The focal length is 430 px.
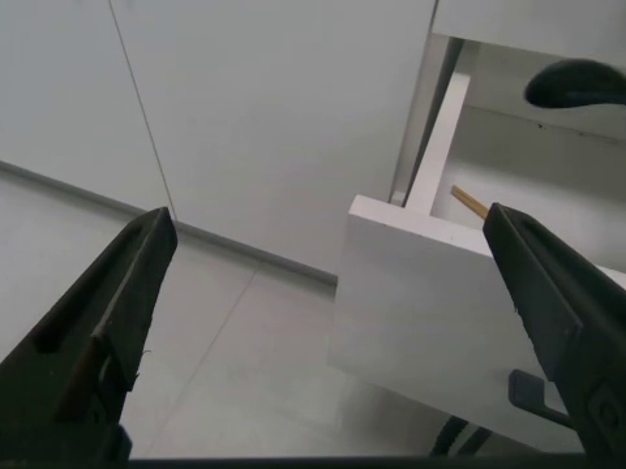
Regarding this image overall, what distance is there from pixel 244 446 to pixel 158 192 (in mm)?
425

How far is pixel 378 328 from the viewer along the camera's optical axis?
0.315m

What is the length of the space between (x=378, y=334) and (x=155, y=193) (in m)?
0.529

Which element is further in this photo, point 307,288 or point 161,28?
point 307,288

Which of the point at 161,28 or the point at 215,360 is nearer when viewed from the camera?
the point at 161,28

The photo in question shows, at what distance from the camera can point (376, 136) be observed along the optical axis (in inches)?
19.31

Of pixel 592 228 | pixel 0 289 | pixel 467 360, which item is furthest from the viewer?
pixel 0 289

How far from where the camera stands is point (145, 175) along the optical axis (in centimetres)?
69.3

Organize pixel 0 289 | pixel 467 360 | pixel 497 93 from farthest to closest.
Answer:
pixel 0 289 → pixel 497 93 → pixel 467 360

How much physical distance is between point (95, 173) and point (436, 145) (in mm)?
633

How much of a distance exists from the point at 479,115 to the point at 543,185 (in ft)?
0.458

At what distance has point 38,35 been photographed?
56.3 centimetres

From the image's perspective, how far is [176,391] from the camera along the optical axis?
66.0 cm

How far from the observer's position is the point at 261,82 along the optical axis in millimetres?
494

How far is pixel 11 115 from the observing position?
0.710m

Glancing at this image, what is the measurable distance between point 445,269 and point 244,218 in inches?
18.57

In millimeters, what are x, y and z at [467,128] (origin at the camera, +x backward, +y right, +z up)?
(-574, 201, 141)

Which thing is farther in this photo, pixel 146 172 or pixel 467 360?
pixel 146 172

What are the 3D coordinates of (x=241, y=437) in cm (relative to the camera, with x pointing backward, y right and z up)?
(-61.6, -10.7, -29.7)

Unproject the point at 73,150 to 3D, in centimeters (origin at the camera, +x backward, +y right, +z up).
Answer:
(-71.8, -41.8, 14.6)

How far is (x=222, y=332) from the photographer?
728mm

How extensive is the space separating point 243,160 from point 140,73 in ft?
0.566

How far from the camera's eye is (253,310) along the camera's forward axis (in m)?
0.755
